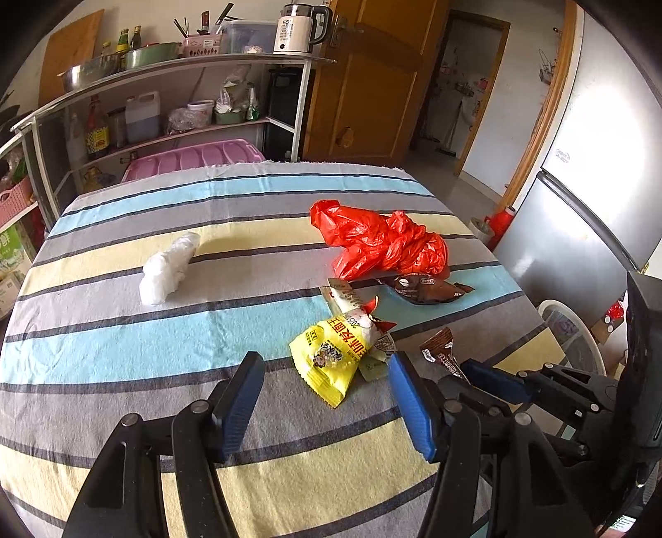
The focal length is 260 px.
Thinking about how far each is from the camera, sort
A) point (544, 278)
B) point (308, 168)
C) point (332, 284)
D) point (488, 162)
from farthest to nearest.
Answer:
point (488, 162) → point (544, 278) → point (308, 168) → point (332, 284)

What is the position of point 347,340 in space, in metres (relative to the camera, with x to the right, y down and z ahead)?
(0.010, 0.028, 0.138)

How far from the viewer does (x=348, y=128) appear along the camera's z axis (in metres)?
1.127

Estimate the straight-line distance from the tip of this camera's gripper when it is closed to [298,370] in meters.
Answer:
0.029

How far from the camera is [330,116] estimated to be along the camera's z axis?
1.021 meters

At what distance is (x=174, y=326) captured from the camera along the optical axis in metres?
0.150

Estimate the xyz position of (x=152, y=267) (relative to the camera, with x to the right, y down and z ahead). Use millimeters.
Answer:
(-124, -15, 147)

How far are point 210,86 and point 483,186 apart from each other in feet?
8.167

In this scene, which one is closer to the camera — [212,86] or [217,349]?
[217,349]

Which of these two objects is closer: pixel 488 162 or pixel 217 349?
pixel 217 349

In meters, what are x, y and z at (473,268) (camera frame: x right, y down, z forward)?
(0.166, -0.024, 0.256)

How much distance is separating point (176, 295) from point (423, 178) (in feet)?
7.147

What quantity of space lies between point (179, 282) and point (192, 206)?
0.382 feet

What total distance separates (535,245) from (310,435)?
885 mm

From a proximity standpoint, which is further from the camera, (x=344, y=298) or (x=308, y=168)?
(x=308, y=168)

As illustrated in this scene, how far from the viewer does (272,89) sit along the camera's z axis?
951 mm

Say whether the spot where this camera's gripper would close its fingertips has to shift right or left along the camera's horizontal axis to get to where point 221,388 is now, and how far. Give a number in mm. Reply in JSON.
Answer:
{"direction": "left", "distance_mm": 41}

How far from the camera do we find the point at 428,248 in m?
0.197

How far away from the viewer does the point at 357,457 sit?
118mm

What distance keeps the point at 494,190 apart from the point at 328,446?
2727mm

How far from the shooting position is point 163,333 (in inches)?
5.67

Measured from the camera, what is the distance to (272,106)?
39.24 inches

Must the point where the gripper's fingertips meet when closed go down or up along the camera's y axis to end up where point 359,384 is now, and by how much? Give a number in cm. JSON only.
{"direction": "down", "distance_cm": 2.4}

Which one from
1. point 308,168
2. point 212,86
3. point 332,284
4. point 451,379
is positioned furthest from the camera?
point 212,86

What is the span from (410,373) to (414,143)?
125.71 inches

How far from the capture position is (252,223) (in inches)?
9.31

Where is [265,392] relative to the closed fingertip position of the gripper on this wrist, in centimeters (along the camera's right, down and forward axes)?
(-3.6, 2.5, 0.4)
